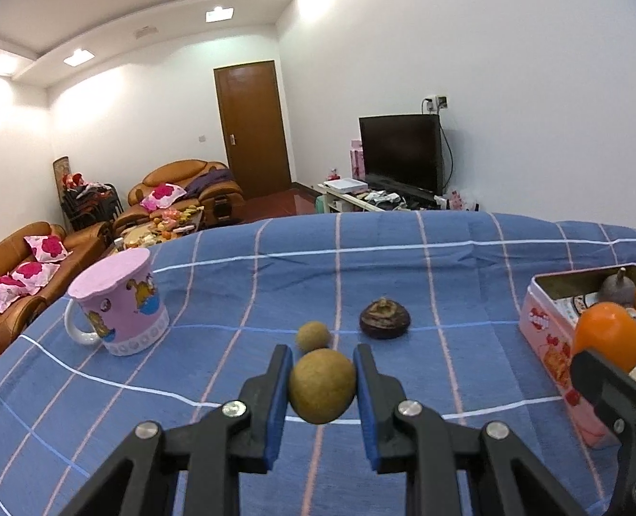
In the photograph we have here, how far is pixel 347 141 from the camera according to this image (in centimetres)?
256.1

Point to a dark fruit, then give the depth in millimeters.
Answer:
(384, 318), 227 millimeters

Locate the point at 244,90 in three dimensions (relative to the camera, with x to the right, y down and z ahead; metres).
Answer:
(-1.061, -2.449, 3.659)

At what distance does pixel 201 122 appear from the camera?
3600mm

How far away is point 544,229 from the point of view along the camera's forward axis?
0.851 feet

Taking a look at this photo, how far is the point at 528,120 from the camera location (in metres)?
0.92

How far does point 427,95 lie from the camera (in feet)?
4.79

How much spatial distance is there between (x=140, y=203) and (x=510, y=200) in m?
3.54

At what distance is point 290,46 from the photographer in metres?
3.15

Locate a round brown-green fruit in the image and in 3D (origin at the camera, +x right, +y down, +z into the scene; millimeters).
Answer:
(322,386), at (1, 43, 93)

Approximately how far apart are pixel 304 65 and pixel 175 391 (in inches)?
143.58

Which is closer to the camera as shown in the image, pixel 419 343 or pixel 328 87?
pixel 419 343

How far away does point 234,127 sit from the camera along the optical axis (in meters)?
3.81

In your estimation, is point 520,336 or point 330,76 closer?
point 520,336

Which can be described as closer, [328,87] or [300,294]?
[300,294]

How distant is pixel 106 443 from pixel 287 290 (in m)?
0.22

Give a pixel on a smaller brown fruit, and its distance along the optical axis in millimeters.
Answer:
(312, 334), 222 millimeters

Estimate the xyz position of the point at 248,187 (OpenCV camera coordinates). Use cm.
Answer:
(-103.2, -105.1, 418.6)

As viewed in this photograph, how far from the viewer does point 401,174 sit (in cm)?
171.0

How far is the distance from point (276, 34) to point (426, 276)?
15.664ft

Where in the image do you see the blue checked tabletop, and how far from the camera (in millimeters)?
(426, 264), 273 millimeters
